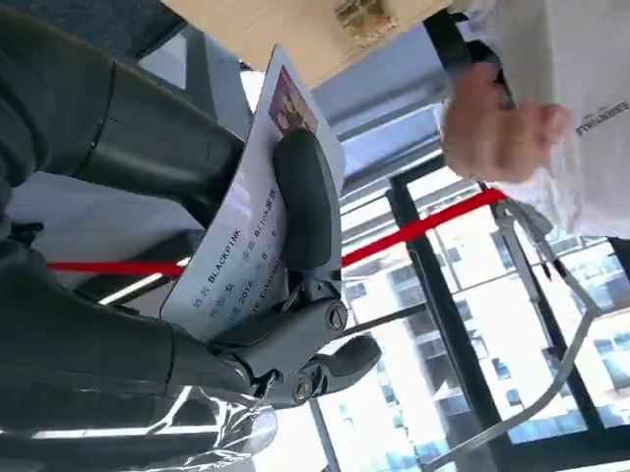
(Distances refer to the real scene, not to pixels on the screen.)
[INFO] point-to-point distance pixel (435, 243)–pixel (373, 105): 144 centimeters
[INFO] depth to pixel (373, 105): 235 centimeters
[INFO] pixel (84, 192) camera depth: 216 centimeters
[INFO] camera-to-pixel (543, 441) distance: 278 centimeters
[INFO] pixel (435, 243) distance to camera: 339 centimeters
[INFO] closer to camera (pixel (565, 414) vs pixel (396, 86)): pixel (396, 86)
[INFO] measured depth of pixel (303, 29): 49 centimeters
